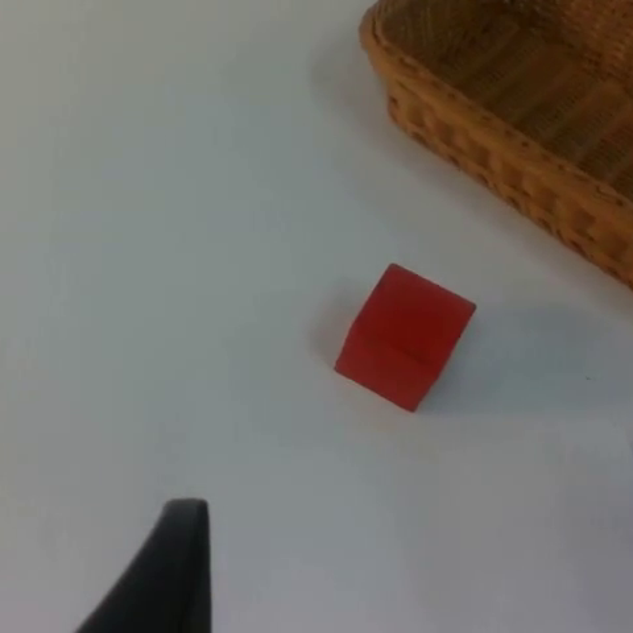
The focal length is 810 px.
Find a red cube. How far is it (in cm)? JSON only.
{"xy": [405, 332], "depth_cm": 40.4}
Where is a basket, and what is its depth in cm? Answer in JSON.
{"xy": [525, 91], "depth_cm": 55.5}
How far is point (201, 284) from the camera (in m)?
0.466
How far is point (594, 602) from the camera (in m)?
0.393
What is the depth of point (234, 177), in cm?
51.0
